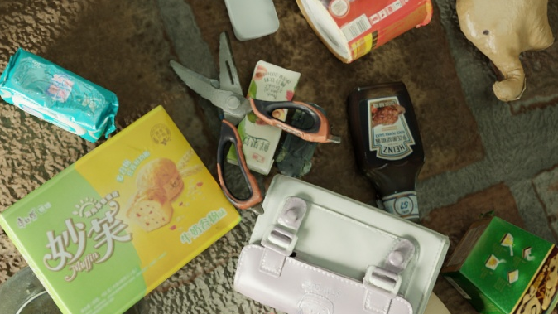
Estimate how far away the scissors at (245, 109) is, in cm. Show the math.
Edges: (171, 61), (253, 207)
Actual span across the line of sight ≈ 18.6 cm
Apparent span = sqrt((253 - 171)^2 + (207 - 61)^2) = 167 px
Focal length ≈ 760 px
Distance = focal length * actual span / apparent span = 760 * 18.6 / 167 = 84.6 cm
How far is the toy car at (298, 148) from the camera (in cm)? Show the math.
Edges: (307, 114), (290, 176)
Actual span across the line of sight ≈ 7.6 cm
Apparent span = sqrt((307 - 290)^2 + (176 - 114)^2) = 64 px
Distance = focal length * actual span / apparent span = 760 * 7.6 / 64 = 90.2 cm
